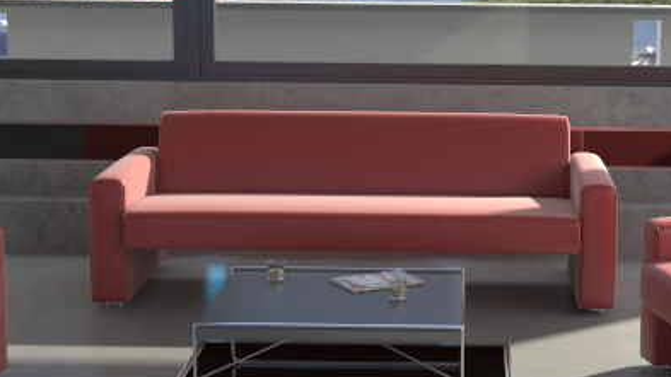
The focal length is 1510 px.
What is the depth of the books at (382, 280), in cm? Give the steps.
Endpoints: (335, 285), (419, 277)
Real size ≈ 35.6 cm
Apparent size = √((419 - 335)² + (285 - 277)²) = 84 px
Distance = focal length × real size / apparent size = 1510 × 35.6 / 84 = 640.0 cm
